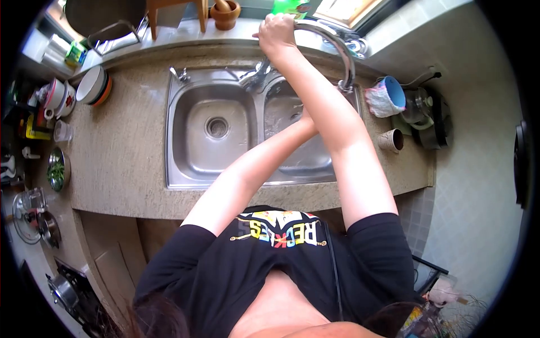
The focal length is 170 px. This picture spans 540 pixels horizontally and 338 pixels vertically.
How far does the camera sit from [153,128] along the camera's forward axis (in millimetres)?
494

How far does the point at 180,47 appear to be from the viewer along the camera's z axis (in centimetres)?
46.0

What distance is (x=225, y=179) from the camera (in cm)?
29.9

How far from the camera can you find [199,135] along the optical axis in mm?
693

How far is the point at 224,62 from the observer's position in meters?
0.541

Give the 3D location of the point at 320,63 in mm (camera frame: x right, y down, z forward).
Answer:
(223, -402, 574)

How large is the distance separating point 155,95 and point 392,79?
3.039 ft

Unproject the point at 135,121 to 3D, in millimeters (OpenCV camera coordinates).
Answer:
(-454, -154, 478)

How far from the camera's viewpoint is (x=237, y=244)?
0.207 meters

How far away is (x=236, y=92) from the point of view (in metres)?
0.867

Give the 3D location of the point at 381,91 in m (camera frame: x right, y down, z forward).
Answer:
(0.466, -0.291, 0.525)

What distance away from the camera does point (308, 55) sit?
537 mm

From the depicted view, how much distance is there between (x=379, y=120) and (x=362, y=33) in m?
0.407

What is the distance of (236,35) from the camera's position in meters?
0.473

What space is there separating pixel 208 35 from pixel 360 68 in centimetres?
61.8
